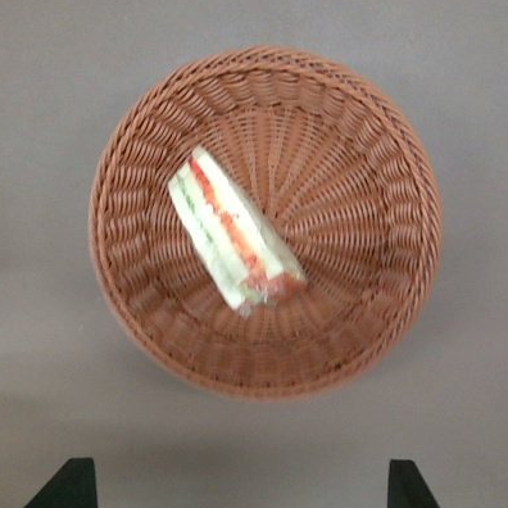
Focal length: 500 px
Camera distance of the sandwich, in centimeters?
36.8
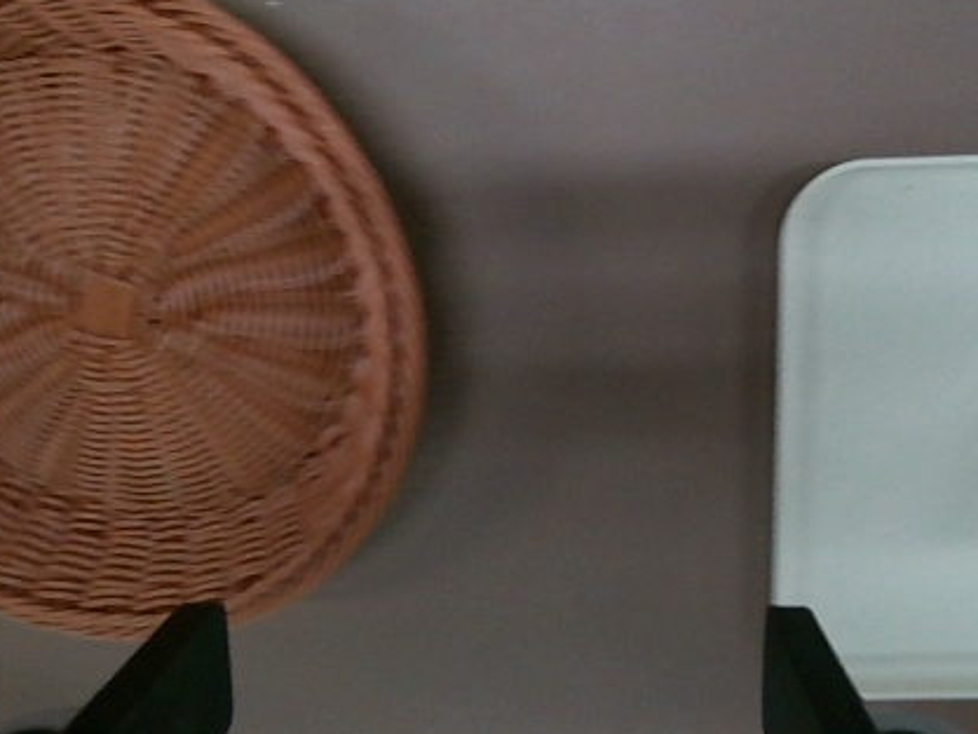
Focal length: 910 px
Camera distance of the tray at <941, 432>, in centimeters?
41.4
